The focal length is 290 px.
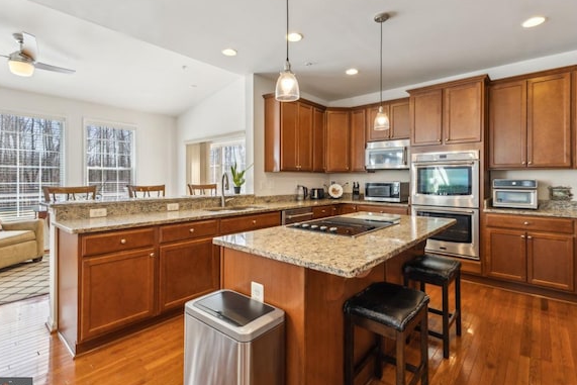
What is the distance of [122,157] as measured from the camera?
5.96 metres

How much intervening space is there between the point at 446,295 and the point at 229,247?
1536 mm

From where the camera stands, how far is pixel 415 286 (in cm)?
258

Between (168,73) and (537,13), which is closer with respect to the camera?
(537,13)

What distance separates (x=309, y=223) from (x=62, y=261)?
1958 mm

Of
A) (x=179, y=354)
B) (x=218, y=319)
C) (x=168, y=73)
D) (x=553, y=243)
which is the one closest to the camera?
(x=218, y=319)

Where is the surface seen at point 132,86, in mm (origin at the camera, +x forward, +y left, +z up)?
(4978, 2711, 1850)

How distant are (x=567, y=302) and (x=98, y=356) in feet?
14.1

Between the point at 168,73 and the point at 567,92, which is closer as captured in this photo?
the point at 567,92

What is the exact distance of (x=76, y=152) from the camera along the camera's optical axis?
519 cm

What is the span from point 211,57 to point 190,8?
1009 millimetres

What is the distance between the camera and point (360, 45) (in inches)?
122

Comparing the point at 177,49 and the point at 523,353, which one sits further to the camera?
the point at 177,49

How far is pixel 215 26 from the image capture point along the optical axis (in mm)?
2698

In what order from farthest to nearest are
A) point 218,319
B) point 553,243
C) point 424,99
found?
point 424,99 > point 553,243 > point 218,319

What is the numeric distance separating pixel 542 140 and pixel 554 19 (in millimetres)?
1248

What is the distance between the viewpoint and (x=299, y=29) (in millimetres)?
2735

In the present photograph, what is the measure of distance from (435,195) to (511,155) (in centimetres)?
94

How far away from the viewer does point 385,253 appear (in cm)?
140

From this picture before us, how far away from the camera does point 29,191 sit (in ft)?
15.9

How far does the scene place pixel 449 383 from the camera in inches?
72.4

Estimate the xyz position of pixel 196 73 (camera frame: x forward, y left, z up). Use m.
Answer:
(4.84, 1.56, 2.02)

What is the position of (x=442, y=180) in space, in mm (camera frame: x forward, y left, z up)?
(3660, -1924, 156)
